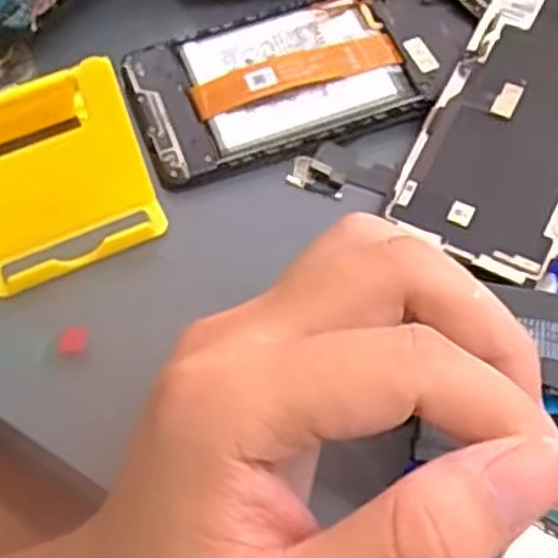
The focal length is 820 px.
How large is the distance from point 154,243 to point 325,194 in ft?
0.23

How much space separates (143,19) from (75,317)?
0.498 ft

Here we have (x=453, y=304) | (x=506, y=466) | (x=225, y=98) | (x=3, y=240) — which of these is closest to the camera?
(x=506, y=466)

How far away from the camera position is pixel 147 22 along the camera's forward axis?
0.37 m

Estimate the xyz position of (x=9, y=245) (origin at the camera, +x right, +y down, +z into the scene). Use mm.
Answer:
(-102, -13, 305)

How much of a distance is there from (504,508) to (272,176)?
18.8 centimetres

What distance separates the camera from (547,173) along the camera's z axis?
31.8cm

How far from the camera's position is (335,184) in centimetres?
32.8

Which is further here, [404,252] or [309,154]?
[309,154]

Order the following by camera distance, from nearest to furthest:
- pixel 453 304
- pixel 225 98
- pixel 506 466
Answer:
pixel 506 466, pixel 453 304, pixel 225 98

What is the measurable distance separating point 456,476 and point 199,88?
0.721ft

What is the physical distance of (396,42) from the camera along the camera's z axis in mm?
351

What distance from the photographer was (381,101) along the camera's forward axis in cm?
34.0

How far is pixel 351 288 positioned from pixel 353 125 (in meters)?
0.15

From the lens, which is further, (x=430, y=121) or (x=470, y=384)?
(x=430, y=121)

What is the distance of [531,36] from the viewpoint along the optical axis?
0.34m

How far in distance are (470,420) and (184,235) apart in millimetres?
162

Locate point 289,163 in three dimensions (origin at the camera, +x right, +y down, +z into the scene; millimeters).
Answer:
(4, -47, 332)

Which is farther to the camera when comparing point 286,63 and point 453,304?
point 286,63

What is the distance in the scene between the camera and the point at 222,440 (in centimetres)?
18.0

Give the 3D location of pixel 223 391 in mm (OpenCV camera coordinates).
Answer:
(-12, 25, 183)

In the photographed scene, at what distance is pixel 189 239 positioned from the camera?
31.5 centimetres

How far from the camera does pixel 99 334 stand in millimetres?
293
